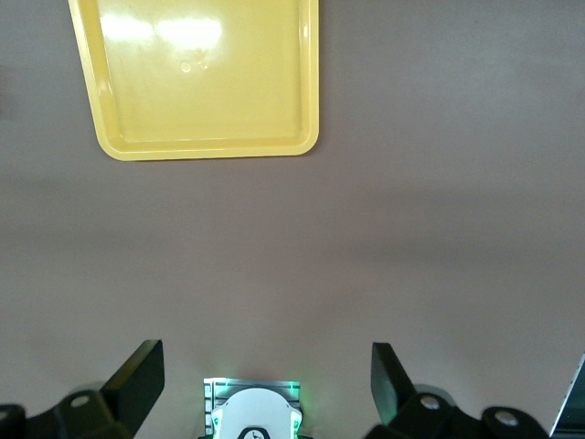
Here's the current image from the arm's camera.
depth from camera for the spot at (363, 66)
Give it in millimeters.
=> 525 mm
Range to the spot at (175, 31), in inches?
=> 19.9 in
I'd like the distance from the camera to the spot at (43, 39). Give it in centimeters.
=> 50.7 cm
